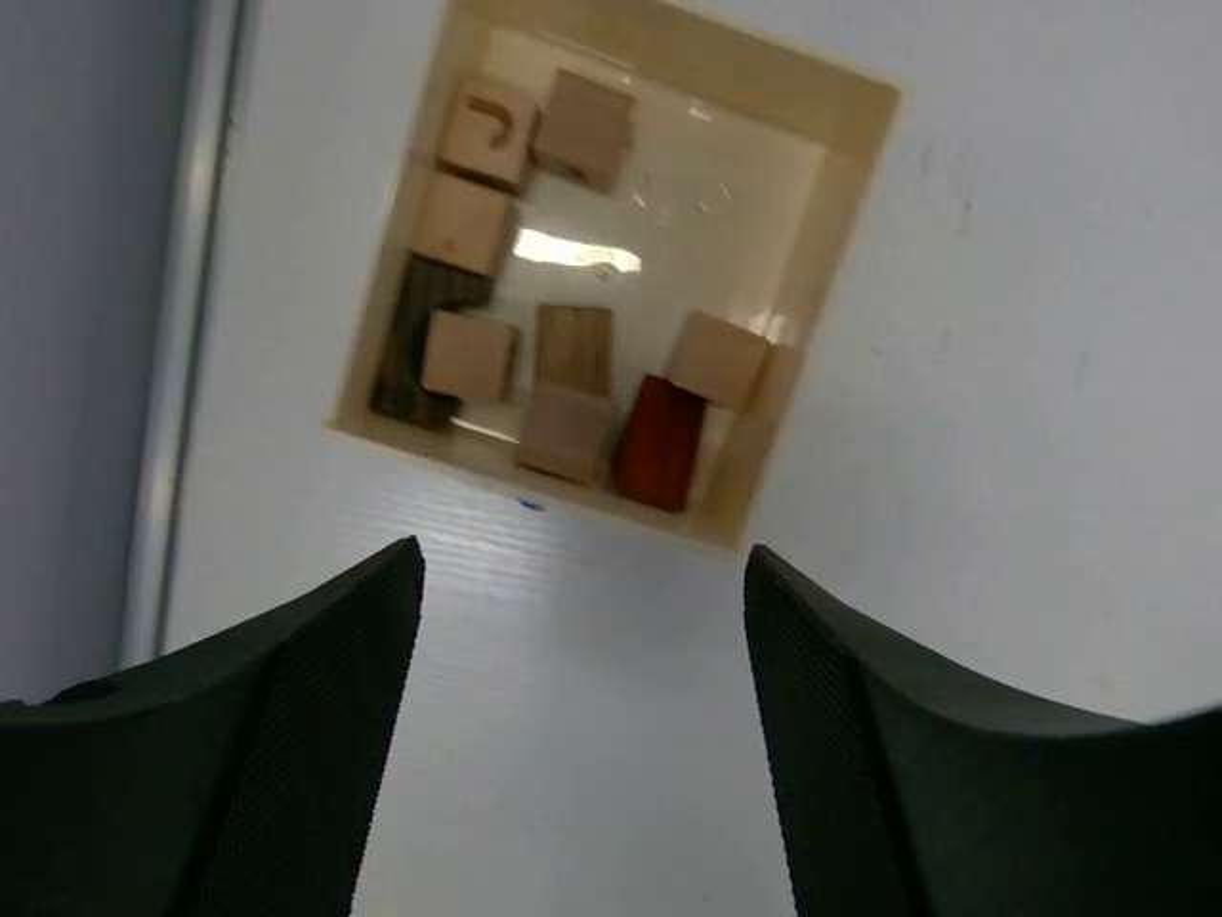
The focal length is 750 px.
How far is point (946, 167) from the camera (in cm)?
30.9
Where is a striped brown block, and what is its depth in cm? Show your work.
Position in the image: (573, 344)
Edge pixels: (536, 349), (612, 353)
Apparent size = √((612 − 536)² + (353 − 349)²) = 76 px
Real size ≈ 3.1 cm
Distance = focal length × real size ÷ apparent size = 750 × 3.1 ÷ 76 = 30.6 cm
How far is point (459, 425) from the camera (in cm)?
30.9
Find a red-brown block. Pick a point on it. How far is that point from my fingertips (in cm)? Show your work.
Where the fingertips would meet: pixel (578, 552), depth ≈ 14.9 cm
Red-brown block: pixel (659, 440), depth ≈ 29.7 cm
Forward = object depth − fingertip depth = 29.7 − 14.9 = 14.8 cm
Right of the fingertips ≈ 2.6 cm
Down from the fingertips ≈ -2.7 cm
Total distance = √(forward² + right² + down²) = √(14.8² + 2.6² + (-2.7)²) = 15.3 cm
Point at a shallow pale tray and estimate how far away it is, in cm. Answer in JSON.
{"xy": [839, 191], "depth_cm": 29.8}
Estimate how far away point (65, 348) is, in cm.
30.1
